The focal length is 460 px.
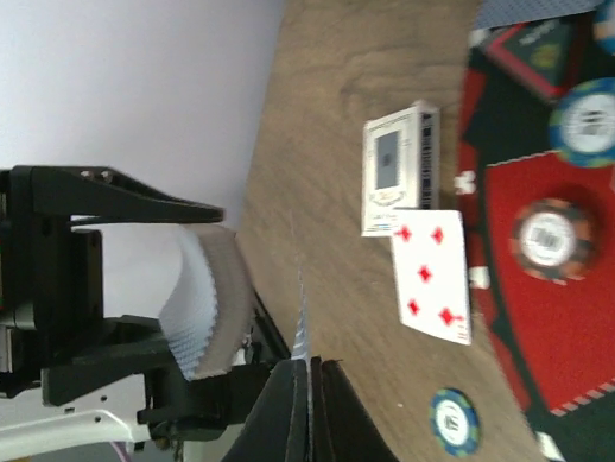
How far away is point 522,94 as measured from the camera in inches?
10.14

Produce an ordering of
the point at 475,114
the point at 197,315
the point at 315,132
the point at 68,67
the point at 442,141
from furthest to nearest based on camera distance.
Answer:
the point at 68,67, the point at 315,132, the point at 442,141, the point at 475,114, the point at 197,315

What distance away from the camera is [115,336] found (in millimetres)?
241

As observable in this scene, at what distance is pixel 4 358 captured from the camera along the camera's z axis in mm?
197

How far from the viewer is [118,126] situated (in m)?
0.633

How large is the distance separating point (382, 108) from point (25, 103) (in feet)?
1.539

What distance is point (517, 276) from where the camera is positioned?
0.258 m

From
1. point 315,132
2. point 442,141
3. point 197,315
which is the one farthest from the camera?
point 315,132

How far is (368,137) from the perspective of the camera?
36.5cm

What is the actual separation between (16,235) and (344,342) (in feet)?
0.959

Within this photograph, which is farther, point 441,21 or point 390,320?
point 390,320

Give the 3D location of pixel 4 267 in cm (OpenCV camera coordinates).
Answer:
(-12.8, 1.6, 19.2)

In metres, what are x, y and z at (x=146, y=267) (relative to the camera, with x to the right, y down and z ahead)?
(-0.260, 0.059, 0.747)

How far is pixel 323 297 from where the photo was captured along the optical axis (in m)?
0.458

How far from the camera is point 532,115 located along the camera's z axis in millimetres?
252

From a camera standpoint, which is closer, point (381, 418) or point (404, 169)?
point (404, 169)

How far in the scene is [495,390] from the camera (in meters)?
0.270

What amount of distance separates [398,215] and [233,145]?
44.1 centimetres

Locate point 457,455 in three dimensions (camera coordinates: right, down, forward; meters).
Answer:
(0.093, 0.139, 0.290)

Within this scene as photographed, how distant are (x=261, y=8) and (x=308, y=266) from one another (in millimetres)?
378

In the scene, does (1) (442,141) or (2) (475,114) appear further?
(1) (442,141)

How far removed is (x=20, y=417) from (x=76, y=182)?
0.325 m

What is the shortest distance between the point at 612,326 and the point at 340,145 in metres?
0.283
